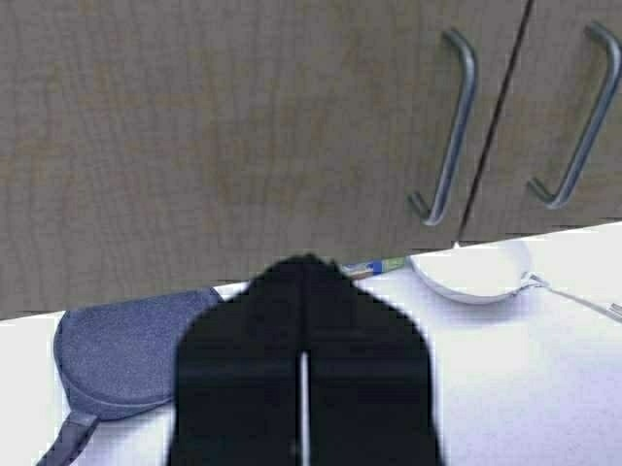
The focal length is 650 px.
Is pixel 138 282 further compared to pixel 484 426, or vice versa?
pixel 484 426

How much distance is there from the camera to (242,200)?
34.2 centimetres

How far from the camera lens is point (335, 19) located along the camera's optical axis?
0.28m

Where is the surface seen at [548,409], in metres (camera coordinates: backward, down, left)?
(-0.699, 0.174, -0.256)

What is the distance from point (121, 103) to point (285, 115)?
0.07 m

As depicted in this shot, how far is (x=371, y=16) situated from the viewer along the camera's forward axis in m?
0.28

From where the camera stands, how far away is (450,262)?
853 millimetres

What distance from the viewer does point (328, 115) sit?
0.32m

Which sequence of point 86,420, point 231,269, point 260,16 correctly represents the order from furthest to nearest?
1. point 86,420
2. point 231,269
3. point 260,16

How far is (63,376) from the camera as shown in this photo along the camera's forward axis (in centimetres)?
68.1

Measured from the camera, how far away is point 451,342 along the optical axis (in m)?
0.76

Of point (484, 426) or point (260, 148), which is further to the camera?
point (484, 426)

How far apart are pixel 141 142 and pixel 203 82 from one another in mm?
42

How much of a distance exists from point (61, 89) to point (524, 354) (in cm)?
62.5

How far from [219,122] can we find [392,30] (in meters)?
0.09

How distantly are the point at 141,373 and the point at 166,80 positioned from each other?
0.48 m

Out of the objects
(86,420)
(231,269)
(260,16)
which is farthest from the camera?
(86,420)

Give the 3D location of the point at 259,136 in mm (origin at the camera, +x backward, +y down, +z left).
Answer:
(-315, -55, 26)

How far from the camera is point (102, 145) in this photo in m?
0.29

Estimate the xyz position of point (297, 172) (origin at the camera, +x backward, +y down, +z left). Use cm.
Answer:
(-33.8, -4.0, 0.7)

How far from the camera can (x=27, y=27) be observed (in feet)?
0.81

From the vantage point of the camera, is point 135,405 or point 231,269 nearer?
point 231,269

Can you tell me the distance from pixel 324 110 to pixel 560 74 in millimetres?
130
